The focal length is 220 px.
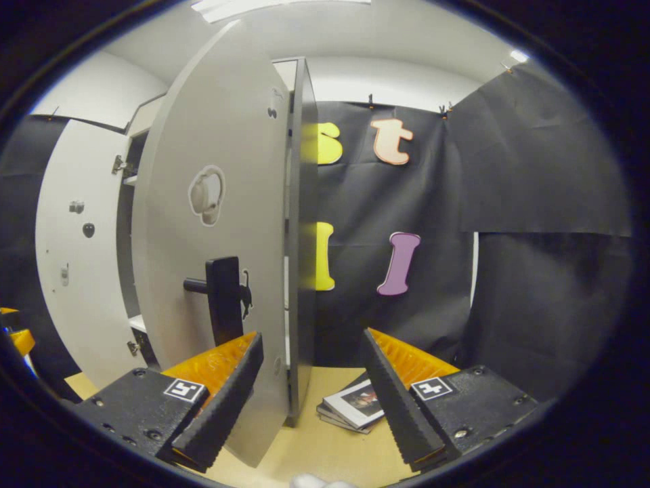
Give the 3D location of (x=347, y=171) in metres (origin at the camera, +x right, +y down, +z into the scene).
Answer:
(0.093, -0.331, 0.834)

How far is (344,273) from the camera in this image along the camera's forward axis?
0.849 metres

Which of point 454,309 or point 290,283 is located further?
point 454,309

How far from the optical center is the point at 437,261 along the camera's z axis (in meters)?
0.842

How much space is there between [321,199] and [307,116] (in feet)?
1.593

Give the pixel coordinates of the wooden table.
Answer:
(334, 440)

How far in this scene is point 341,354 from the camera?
86.6 cm

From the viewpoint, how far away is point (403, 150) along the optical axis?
0.826 meters

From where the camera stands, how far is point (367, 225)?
33.12 inches

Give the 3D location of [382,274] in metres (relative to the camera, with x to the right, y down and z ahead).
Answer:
(0.233, 0.137, 0.850)

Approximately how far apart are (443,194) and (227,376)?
0.997 meters

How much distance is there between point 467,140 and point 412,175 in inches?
14.10

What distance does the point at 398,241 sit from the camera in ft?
2.765

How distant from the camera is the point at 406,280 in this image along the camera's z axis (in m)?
0.850

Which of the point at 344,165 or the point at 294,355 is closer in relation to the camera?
the point at 294,355

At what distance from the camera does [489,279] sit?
648 mm

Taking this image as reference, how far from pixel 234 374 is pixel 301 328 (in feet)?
0.957

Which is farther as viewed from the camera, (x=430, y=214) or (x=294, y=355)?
(x=430, y=214)
